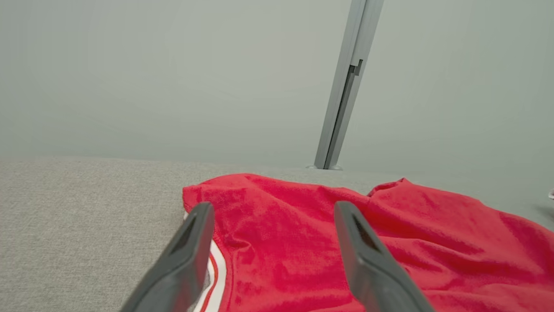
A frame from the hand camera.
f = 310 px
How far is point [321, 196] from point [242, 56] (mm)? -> 414 mm.
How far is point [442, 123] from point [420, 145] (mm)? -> 76 mm.
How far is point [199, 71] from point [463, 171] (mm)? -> 744 mm.
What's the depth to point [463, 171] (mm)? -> 848 mm.
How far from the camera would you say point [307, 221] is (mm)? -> 250 mm.
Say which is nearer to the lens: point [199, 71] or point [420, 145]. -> Point [199, 71].
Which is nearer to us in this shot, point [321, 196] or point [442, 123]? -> Point [321, 196].
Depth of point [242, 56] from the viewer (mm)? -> 619 mm.
